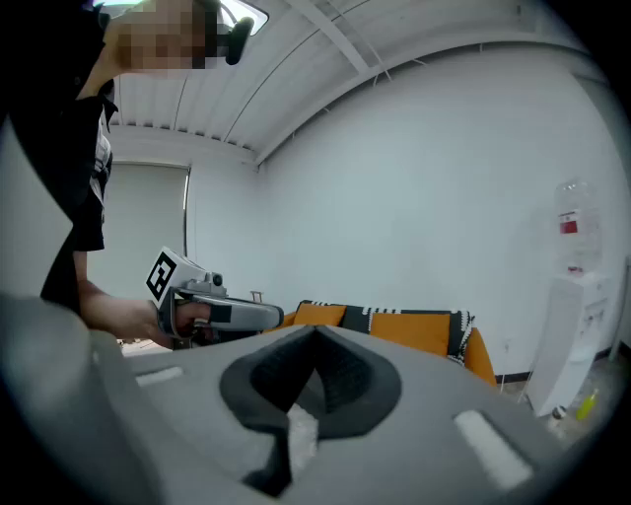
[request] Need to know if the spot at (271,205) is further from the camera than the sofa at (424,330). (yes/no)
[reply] yes
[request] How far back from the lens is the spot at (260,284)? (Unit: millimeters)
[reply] Approximately 1992 millimeters.
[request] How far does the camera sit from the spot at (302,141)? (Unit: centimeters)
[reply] The camera is 173.9 centimeters from the spot at (302,141).
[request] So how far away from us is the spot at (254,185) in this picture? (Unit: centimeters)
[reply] 218.1 centimeters from the camera.
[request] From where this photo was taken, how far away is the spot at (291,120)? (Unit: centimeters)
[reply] The spot at (291,120) sits about 162.3 centimeters away.
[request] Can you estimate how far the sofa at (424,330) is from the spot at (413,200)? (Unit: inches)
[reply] roughly 36.0 inches
